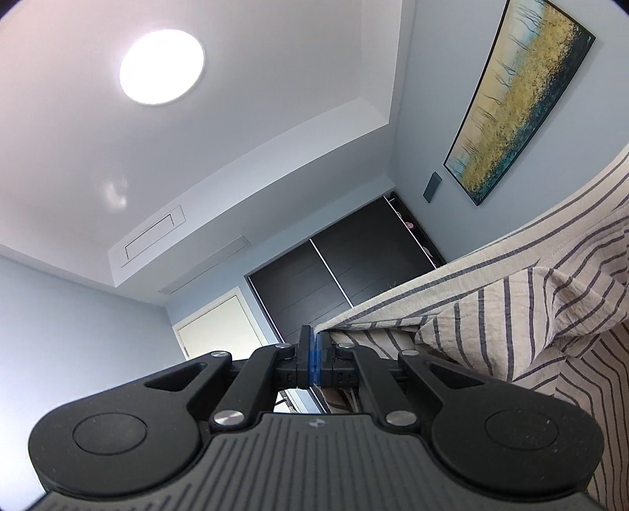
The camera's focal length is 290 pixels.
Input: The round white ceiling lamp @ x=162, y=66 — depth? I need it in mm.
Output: 1142 millimetres.
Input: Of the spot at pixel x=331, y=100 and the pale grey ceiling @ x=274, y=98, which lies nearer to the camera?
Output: The pale grey ceiling @ x=274, y=98.
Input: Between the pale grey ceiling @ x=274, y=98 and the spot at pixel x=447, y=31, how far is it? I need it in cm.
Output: 124.6 centimetres.
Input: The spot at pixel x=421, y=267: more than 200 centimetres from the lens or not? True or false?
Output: True.
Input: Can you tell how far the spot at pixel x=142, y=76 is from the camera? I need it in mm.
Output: 1119 millimetres.
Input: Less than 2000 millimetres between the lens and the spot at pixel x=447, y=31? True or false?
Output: True.
